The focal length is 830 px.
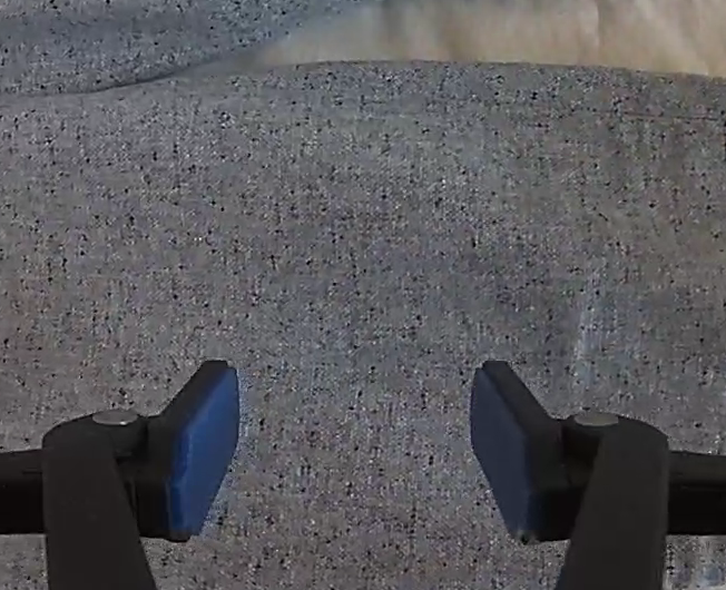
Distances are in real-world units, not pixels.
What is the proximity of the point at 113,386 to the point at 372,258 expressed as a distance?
95mm

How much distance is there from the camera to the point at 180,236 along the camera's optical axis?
26.7cm

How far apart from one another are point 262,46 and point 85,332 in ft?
0.37

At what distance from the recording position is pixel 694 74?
251 mm

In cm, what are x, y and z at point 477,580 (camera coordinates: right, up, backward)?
(3.4, -8.7, -23.8)

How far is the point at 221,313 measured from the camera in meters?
0.26

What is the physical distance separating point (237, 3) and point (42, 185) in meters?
0.09

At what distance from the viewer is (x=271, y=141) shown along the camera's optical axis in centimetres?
26.4

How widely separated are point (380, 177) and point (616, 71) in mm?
85

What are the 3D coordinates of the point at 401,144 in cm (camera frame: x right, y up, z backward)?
(1.2, 4.8, -26.0)

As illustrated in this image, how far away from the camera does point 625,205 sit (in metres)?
0.25

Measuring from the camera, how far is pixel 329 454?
0.825ft

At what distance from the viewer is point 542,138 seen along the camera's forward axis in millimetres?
255

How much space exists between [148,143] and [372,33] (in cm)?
8.3

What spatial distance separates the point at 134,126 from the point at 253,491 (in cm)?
12.6

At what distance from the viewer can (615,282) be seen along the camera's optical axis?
248mm

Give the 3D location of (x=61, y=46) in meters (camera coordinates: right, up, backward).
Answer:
(-0.109, 0.087, -0.272)

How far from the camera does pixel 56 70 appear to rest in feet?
0.91
